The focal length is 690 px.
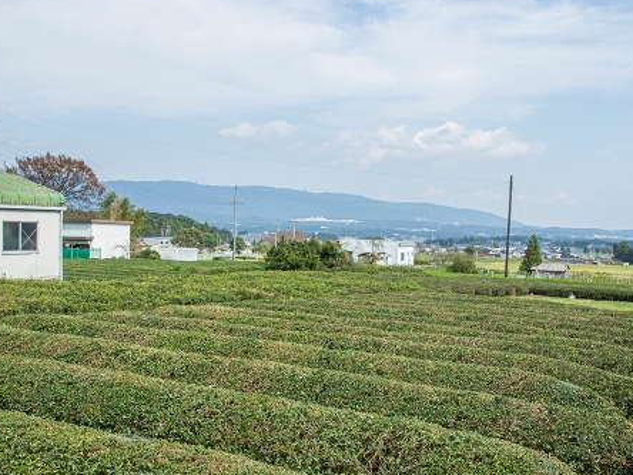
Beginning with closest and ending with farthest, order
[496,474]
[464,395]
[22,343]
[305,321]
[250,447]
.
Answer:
1. [496,474]
2. [250,447]
3. [464,395]
4. [22,343]
5. [305,321]

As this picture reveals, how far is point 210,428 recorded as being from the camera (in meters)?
7.31

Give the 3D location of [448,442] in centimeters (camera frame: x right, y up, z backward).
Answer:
(125, -196, -644)

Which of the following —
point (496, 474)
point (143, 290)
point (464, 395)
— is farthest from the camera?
point (143, 290)

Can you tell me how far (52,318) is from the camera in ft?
49.2

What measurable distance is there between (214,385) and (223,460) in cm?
344

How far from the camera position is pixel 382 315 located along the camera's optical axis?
17970 mm

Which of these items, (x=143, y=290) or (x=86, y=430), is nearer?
(x=86, y=430)

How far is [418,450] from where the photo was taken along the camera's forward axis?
638 centimetres

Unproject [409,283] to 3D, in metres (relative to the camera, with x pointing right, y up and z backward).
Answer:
(4.43, -2.17, -32.43)

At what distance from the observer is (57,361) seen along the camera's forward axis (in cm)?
1038

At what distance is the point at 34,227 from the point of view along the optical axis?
23.5m

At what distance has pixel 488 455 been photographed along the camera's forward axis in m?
6.11

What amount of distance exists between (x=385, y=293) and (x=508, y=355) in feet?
51.9

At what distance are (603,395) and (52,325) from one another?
10.6 m

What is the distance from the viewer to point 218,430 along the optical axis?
7.26 meters

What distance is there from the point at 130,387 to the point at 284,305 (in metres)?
11.7

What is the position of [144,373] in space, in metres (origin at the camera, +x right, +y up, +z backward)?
(-2.47, -1.97, -10.21)

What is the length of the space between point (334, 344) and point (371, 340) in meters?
0.70

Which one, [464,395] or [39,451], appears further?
[464,395]

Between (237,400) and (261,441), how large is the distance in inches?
38.6

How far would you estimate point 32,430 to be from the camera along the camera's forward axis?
263 inches

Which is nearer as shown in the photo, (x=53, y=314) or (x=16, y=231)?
(x=53, y=314)
